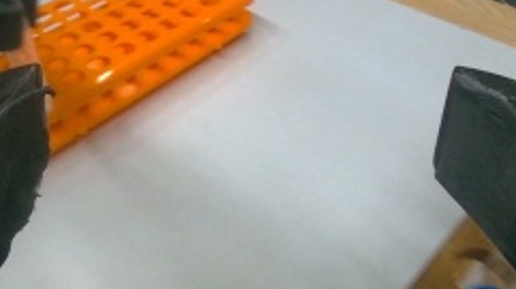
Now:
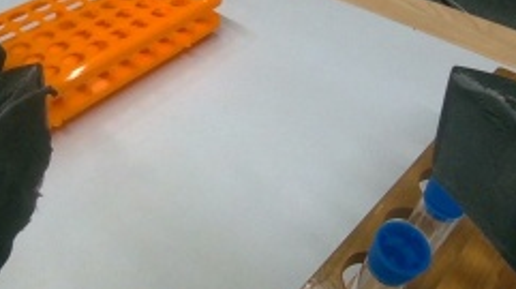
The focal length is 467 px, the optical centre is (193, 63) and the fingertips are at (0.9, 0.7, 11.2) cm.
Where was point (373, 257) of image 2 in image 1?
out of view
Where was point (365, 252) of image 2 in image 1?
out of view
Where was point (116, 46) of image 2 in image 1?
[144, 48]
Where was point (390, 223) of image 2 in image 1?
[478, 288]
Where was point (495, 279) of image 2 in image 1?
out of view
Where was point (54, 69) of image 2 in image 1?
[79, 74]
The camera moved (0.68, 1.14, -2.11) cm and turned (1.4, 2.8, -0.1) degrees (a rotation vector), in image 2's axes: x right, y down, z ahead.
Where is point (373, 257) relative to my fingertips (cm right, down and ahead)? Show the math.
Match in image 1: out of view, so can't triangulate
Depth: about 14.7 cm
Right of the camera = (x - centre x) * depth / focal length = (373 - 193) * 14.7 / 467 = 5.7 cm
Down from the camera = (y - centre y) * depth / focal length = (257 - 63) * 14.7 / 467 = 6.1 cm
Offset = (right, down, depth) - fingertips = (5.7, 6.1, 14.7) - (0.9, 0.7, 11.2) = (4.8, 5.4, 3.5) cm
Between the fingers? no
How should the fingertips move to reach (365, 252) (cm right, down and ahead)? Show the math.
Match in image 1: out of view, so can't triangulate
Depth: about 18.4 cm
Right of the camera = (x - centre x) * depth / focal length = (365 - 193) * 18.4 / 467 = 6.8 cm
Down from the camera = (y - centre y) * depth / focal length = (252 - 63) * 18.4 / 467 = 7.4 cm
Offset = (right, down, depth) - fingertips = (6.8, 7.4, 18.4) - (0.9, 0.7, 11.2) = (5.9, 6.7, 7.2) cm
Between the fingers? no
